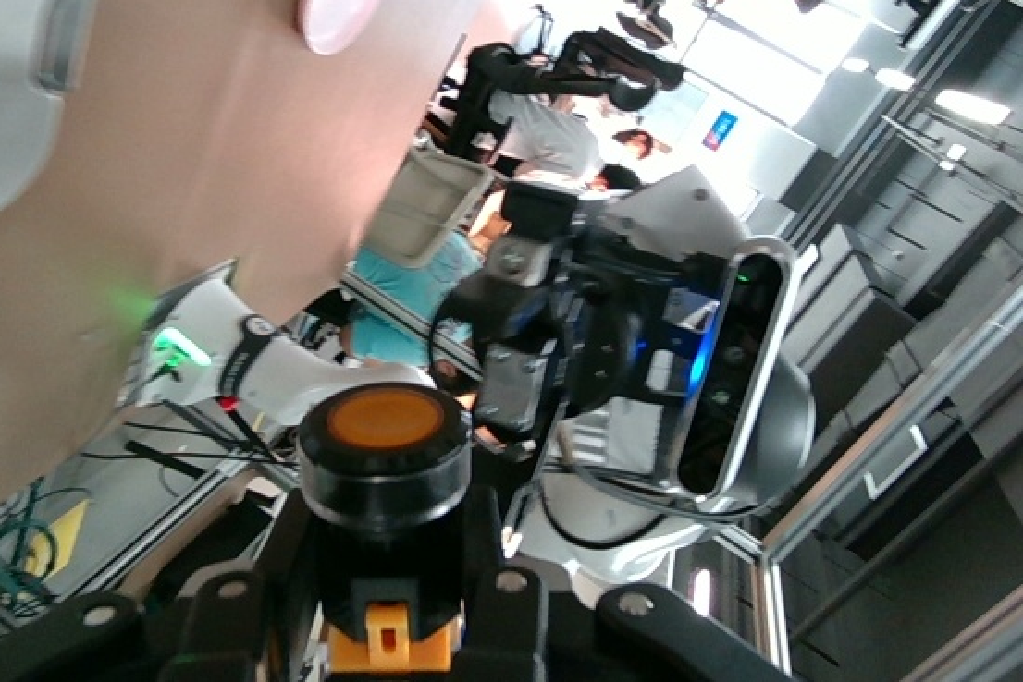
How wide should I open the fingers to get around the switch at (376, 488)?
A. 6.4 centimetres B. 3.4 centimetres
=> B.
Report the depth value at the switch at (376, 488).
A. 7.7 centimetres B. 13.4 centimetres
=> B.
